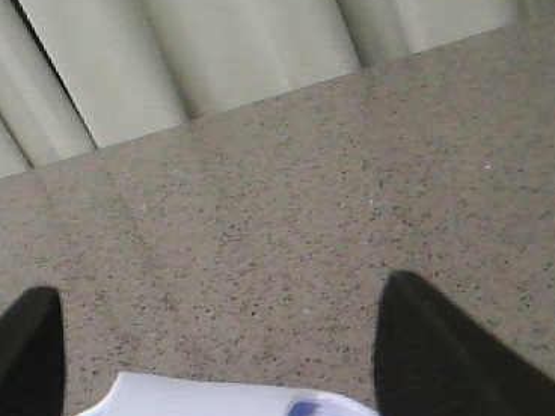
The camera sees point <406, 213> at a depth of eighteen inches.
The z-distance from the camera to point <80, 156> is twenty-eight inches.
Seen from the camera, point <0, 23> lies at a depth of twenty-five inches.
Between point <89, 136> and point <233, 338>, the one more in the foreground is point <233, 338>.
